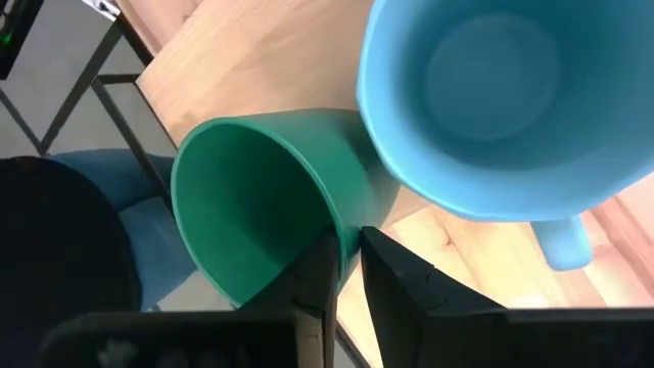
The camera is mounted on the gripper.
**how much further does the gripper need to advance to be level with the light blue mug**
Around 7.8 cm to go.

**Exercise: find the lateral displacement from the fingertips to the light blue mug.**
8.1 cm to the right.

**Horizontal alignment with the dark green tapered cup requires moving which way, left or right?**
Left!

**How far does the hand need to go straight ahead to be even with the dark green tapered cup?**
About 4.5 cm along the axis.

